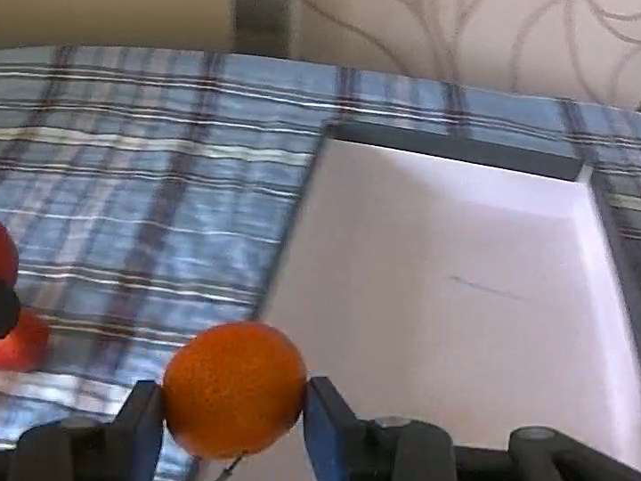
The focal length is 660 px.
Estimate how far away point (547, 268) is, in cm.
33.8
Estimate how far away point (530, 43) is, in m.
0.595
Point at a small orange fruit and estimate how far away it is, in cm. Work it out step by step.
Pixel: (235, 387)
Edge pixels: (213, 326), (255, 452)
Size in the image = sqrt((255 - 213)^2 + (452 - 326)^2) = 133 px
True size ≈ 2.9 cm
Depth = focal length * true size / size in the image = 660 * 2.9 / 133 = 14.4 cm
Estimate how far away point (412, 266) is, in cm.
34.2
